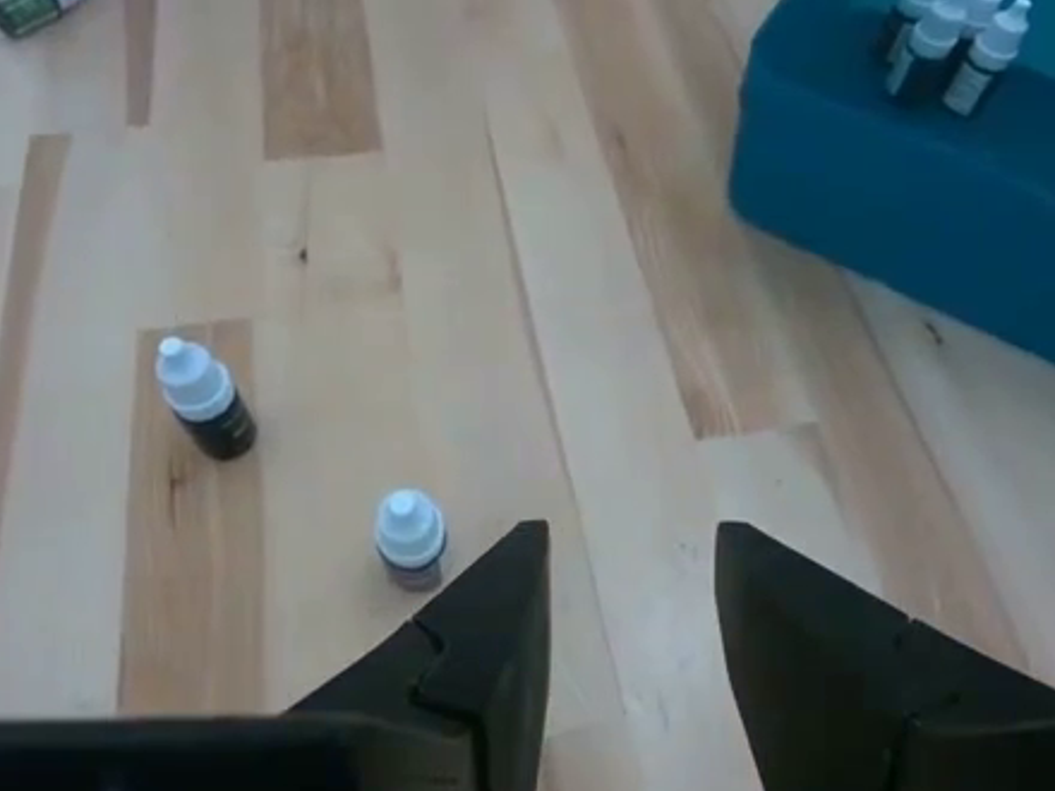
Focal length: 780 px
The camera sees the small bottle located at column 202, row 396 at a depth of 21.4 cm.
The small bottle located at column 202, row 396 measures 1.8 cm across.
